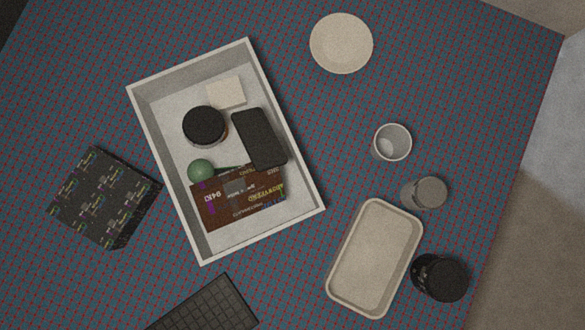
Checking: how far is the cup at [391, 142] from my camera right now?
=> 977 mm from the camera.
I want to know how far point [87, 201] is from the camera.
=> Approximately 880 mm.
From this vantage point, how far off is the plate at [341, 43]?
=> Depth: 1004 mm.
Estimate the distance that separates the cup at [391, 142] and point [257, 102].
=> It comes to 315 mm.
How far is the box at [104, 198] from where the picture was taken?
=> Depth: 881 mm.
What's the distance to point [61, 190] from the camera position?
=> 882 mm or so.
